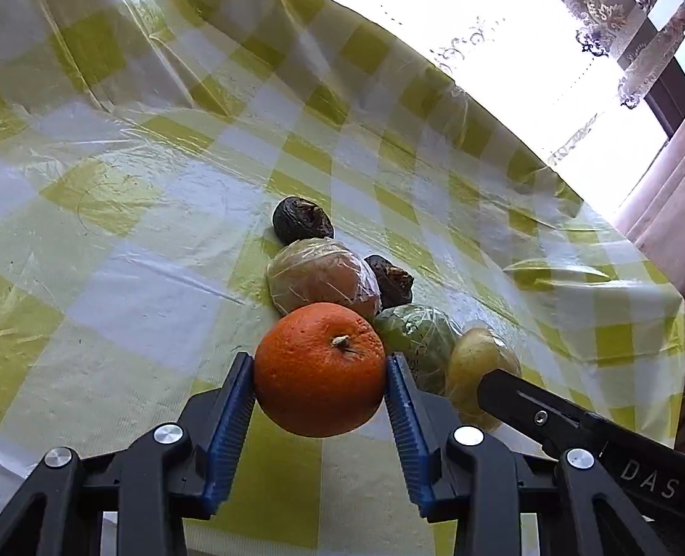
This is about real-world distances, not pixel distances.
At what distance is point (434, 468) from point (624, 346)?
48.2 cm

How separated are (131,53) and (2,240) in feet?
0.71

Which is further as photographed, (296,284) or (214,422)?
(296,284)

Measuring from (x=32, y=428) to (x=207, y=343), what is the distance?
81 mm

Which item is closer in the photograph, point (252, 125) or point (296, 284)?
point (296, 284)

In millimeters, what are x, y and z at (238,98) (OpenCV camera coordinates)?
(-111, -196, 372)

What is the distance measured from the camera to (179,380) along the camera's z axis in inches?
5.11

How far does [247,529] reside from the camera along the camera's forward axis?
0.334ft

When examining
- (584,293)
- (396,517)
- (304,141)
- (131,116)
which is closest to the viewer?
(396,517)

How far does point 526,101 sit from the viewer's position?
529mm

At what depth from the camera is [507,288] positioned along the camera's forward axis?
1.430ft

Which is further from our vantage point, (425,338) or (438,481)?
(425,338)

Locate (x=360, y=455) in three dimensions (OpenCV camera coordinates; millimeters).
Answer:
(9, 76, 150)

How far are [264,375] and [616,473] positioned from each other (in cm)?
11.3

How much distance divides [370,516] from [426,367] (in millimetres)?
82

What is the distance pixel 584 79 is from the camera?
0.49m

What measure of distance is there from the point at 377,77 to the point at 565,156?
1.272 feet

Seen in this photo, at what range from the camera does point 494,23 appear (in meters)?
0.45

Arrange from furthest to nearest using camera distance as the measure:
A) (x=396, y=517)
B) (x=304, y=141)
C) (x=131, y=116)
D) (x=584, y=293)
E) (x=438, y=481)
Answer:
(x=584, y=293) > (x=304, y=141) > (x=131, y=116) > (x=396, y=517) > (x=438, y=481)

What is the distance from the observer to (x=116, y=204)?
6.81 inches

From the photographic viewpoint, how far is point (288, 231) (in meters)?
0.23

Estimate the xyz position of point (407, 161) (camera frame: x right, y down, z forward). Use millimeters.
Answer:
(90, -158, 494)

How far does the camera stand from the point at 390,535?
0.413ft
